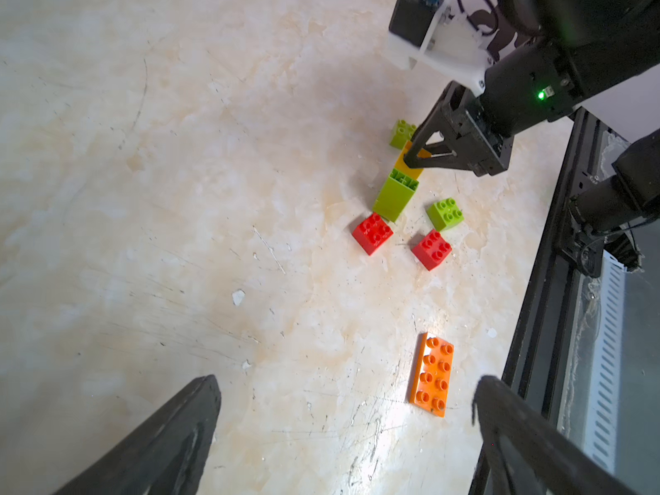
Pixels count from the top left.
Relative to my fingers, the long green body brick located at (x=400, y=186) is on my right.
With respect to the gripper tips, the lateral displacement of the orange brick located at (x=436, y=352) is 0.095 m right.
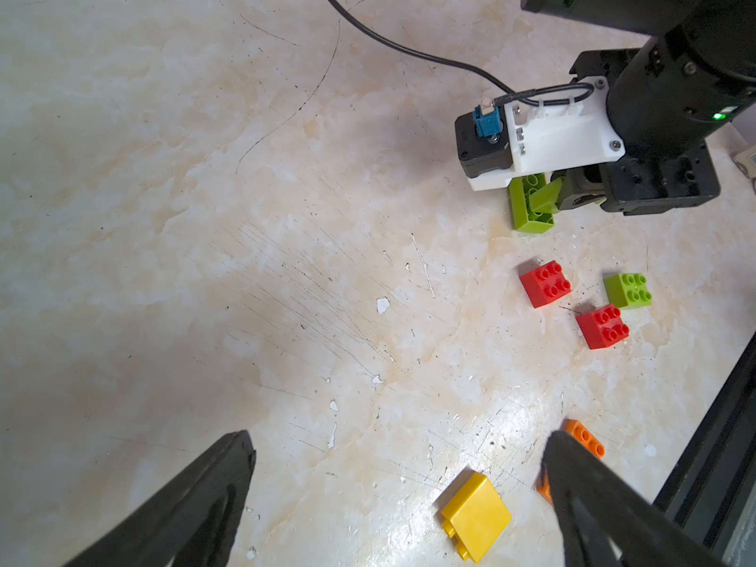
Relative to my fingers, the lime green brick located at (x=532, y=193) is on my right.
With respect to the gripper tips, the lateral displacement of the narrow lime-green brick located at (x=626, y=286) is 0.233 m right.
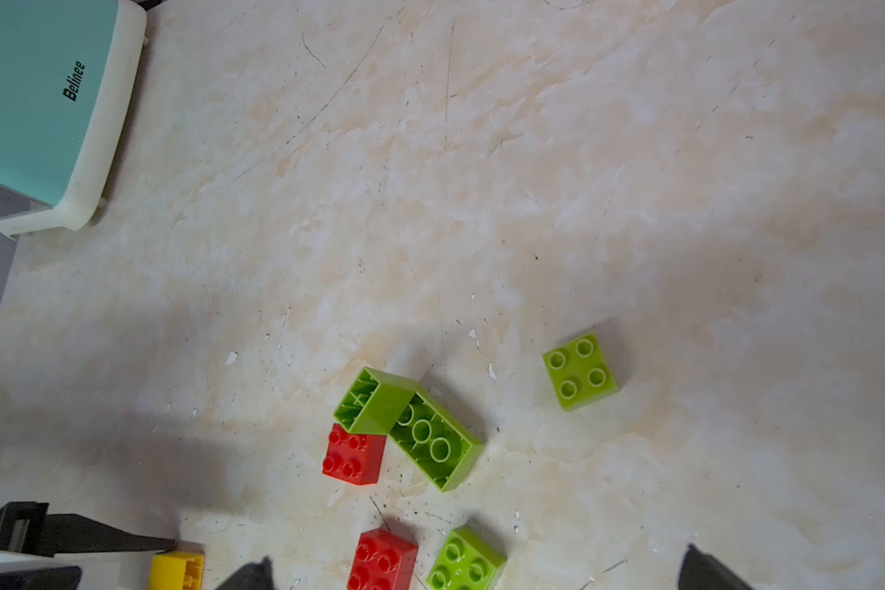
Relative to my fingers, the lime green brick located at (x=377, y=396) is on my left.
With respect to the gripper tips, the lateral displacement of the narrow lime-green brick located at (x=467, y=569) is 0.006 m left.
